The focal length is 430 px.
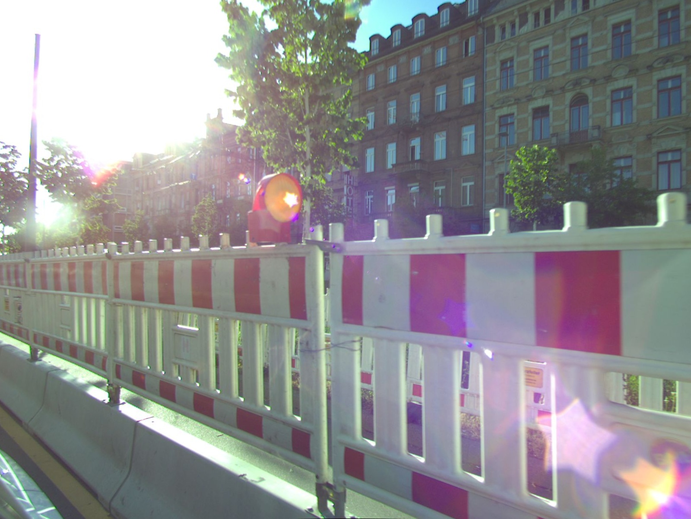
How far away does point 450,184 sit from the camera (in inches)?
1260

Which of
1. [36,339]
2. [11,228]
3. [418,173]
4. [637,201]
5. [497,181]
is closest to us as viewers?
[36,339]

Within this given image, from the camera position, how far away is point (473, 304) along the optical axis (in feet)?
42.9

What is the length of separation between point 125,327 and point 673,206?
86.2 feet

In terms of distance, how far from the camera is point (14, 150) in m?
19.7

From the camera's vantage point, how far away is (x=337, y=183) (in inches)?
1572

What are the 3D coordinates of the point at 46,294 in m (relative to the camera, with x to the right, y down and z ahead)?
(-2.88, 0.33, 4.21)

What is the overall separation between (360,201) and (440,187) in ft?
26.0

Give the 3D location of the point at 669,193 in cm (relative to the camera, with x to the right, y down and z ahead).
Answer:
(1751, -346, 2293)

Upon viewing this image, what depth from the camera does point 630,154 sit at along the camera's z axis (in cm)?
2424

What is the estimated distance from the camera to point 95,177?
12.2 meters

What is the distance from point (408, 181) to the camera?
34.5 m

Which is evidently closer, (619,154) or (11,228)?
(11,228)

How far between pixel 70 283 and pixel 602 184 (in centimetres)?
2294

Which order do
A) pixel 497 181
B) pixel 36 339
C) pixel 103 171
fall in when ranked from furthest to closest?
pixel 497 181 > pixel 103 171 > pixel 36 339

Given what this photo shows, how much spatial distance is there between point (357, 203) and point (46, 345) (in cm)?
3144

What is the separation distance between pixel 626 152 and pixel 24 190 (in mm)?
30929

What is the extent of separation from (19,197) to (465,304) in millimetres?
19369

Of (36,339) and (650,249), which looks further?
(650,249)

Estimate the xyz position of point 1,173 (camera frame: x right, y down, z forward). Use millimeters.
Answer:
(-14869, -3602, 18888)

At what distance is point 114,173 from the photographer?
43.4 feet

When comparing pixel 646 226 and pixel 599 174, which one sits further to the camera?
pixel 646 226

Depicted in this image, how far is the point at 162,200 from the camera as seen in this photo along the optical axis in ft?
210
